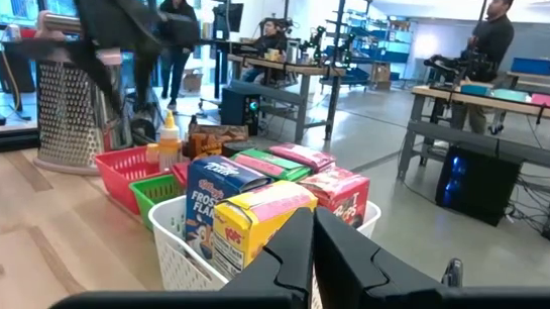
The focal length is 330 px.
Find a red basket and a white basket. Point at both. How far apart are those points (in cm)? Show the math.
Red basket: pixel (131, 170), depth ≈ 50.3 cm
White basket: pixel (190, 275), depth ≈ 25.4 cm
Offset in the image plane ≈ 18.6 cm
Depth offset = 50.3 - 25.4 = 24.9 cm
Total distance = √(offset in the image plane² + depth offset²) = √(18.6² + 24.9²) = 31.1 cm
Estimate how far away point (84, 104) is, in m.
0.524
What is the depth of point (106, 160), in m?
0.474
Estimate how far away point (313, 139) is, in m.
2.830
